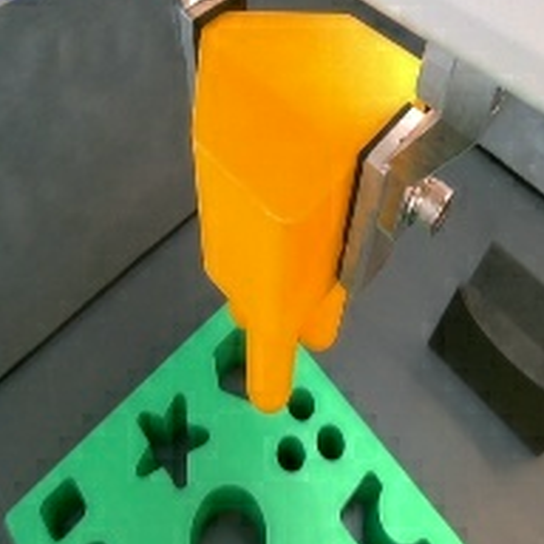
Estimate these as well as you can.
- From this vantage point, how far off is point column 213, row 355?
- 36.4 cm
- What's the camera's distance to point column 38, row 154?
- 39.2 cm
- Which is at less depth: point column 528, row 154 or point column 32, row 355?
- point column 32, row 355
